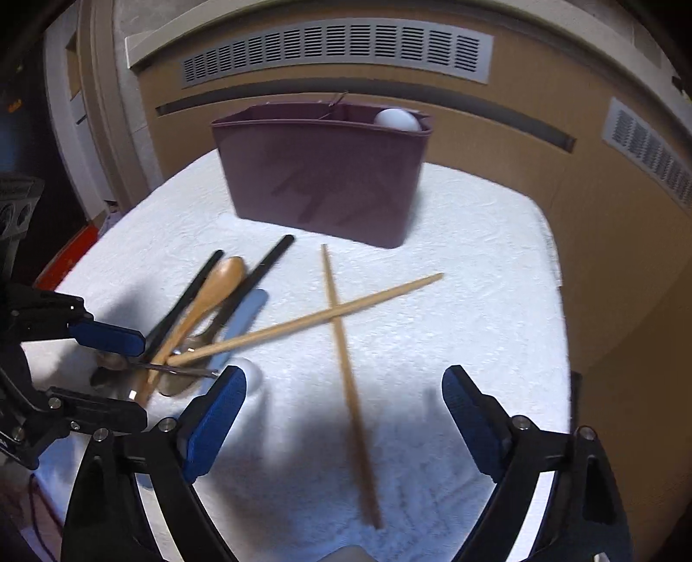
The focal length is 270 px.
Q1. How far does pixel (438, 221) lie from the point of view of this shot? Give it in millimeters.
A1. About 255mm from the camera.

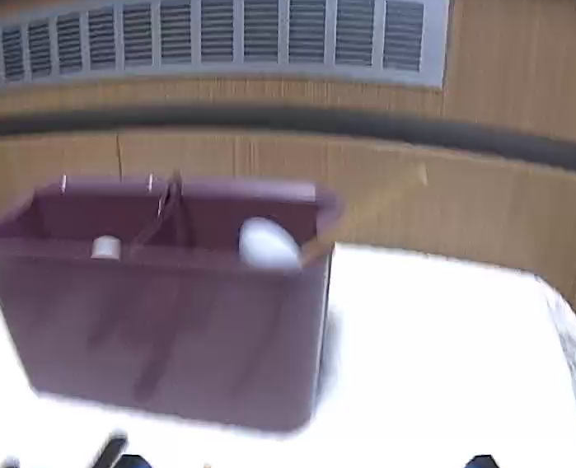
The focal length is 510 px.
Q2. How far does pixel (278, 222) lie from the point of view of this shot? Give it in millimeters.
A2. About 277mm from the camera.

